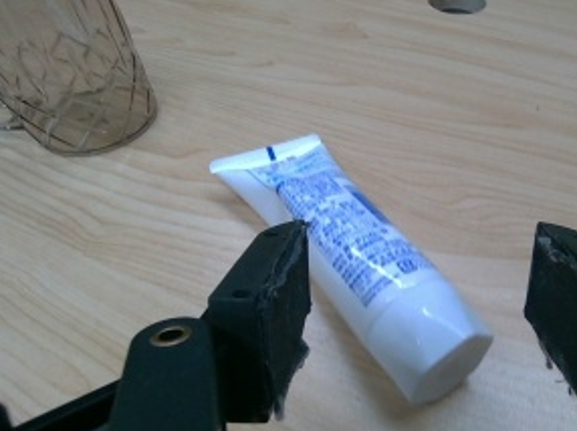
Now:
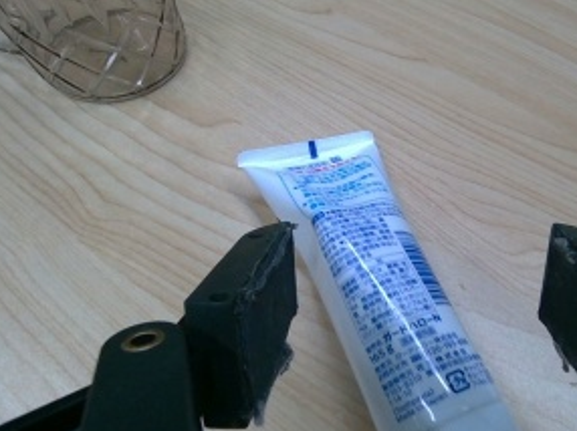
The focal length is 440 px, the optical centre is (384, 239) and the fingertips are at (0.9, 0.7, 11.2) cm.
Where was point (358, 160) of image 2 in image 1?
[310, 156]
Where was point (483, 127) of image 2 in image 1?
[409, 121]
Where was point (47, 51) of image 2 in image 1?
[45, 114]
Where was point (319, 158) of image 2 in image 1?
[277, 158]
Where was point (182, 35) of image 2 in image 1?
[152, 94]
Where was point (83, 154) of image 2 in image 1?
[79, 193]
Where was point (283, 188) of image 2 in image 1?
[250, 178]
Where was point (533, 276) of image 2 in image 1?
[470, 216]
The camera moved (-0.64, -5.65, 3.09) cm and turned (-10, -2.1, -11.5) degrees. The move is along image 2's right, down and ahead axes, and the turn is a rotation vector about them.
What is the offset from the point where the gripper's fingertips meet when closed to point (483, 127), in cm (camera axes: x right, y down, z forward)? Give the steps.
Same point in image 1: (409, 121)
Lens distortion: small
Corrected for the turn = (409, 121) rotated by (10, 2.1, 11.5) degrees = (460, 43)
Parallax in y = 43 − 127 = -84 px
Pixels from centre = 43 − 239 = -196 px
Depth = (focal length × move down − pixels from centre × move ahead) ÷ parallax = (440 × (-5.65) − (-196) × 3.09) ÷ (-84) = (-2486 − (-605.64)) ÷ (-84) = -1880.36 ÷ (-84) = 22.4 cm
Right of the camera = (x − centre x) × depth ÷ focal length = (483 − 384) × 22.4 ÷ 440 = 5.0 cm
Down from the camera = (y − centre y) × depth ÷ focal length = (127 − 239) × 22.4 ÷ 440 = -5.7 cm
Offset = (right, down, depth) − fingertips = (5.0, -5.7, 22.4) − (0.9, 0.7, 11.2) = (4.1, -6.4, 11.2) cm
If I closed now, would that point be between the fingertips? no
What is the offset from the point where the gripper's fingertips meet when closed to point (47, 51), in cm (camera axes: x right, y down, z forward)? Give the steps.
Same point in image 1: (45, 114)
Lens distortion: small
Corrected for the turn = (45, 114) rotated by (10, 2.1, 11.5) degrees = (85, -38)
Parallax in y = -38 − 51 = -89 px
Pixels from centre = -38 − 239 = -277 px
Depth = (focal length × move down − pixels from centre × move ahead) ÷ parallax = (440 × (-5.65) − (-277) × 3.09) ÷ (-89) = (-2486 − (-855.93)) ÷ (-89) = -1630.07 ÷ (-89) = 18.3 cm
Right of the camera ≈ -14.2 cm
Down from the camera ≈ -7.9 cm
Offset = (right, down, depth) − fingertips = (-14.2, -7.9, 18.3) − (0.9, 0.7, 11.2) = (-15.1, -8.6, 7.1) cm
If I closed now, would that point be between the fingertips? no
